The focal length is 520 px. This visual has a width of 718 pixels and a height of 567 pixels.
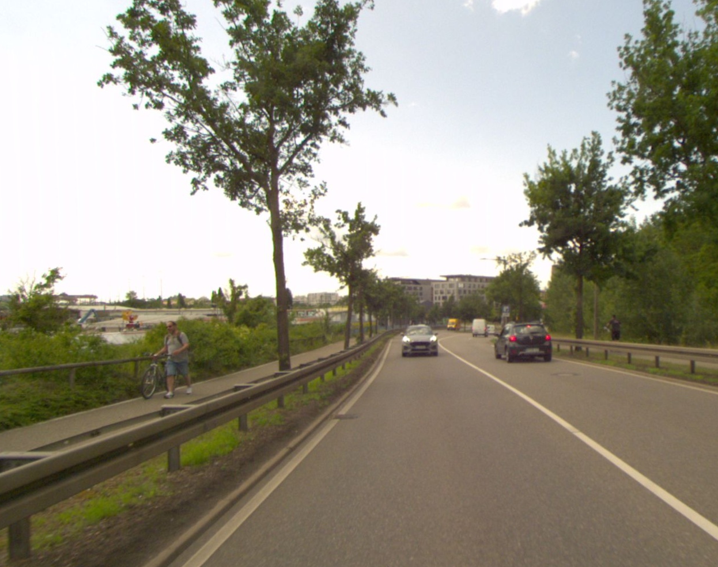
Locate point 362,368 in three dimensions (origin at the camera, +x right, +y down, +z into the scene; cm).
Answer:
(25, 299, 1839)

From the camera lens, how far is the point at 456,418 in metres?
8.86

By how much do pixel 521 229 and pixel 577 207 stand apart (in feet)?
9.82

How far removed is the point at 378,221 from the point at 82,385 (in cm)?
1502

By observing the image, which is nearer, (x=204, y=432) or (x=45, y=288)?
(x=204, y=432)

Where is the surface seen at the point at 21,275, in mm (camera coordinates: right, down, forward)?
(-11017, -165, 19742)

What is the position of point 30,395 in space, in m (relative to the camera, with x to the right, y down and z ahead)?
(-5.29, 1.91, 9.55)

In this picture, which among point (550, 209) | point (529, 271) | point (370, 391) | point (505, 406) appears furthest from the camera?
point (529, 271)

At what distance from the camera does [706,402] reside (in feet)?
29.2

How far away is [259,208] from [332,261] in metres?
11.6

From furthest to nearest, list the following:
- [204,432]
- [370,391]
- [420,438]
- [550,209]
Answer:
[550,209]
[370,391]
[420,438]
[204,432]

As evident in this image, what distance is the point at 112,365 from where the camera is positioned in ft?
38.9

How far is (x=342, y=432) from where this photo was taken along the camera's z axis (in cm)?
844

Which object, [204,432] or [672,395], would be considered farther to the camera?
[672,395]

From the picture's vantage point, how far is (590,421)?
25.8ft

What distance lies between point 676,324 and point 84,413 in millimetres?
25726

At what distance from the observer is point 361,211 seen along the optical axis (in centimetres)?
2412

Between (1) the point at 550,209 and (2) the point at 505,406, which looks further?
(1) the point at 550,209

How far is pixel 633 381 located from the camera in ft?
40.9

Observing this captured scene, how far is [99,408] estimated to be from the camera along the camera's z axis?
419 inches

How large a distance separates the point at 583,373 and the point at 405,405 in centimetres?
716

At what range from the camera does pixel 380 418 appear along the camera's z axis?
9.45m

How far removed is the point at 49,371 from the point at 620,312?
2719 cm
